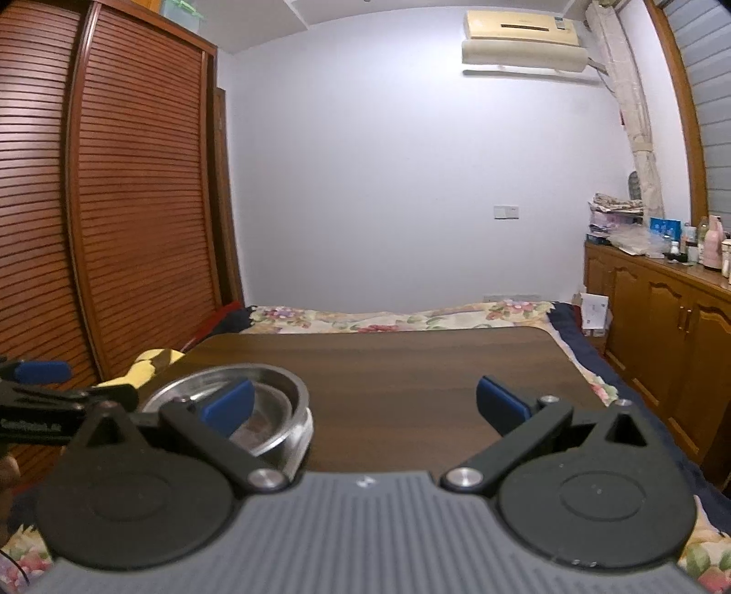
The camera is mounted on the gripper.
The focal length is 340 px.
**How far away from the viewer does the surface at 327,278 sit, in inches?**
94.6 inches

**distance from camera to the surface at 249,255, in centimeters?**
247.7 centimeters

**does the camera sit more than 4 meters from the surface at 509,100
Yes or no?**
no

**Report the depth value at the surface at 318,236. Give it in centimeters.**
233.4 centimeters

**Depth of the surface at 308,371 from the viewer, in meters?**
0.497 meters

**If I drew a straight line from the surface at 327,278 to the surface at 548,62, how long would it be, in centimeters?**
220.7 centimeters

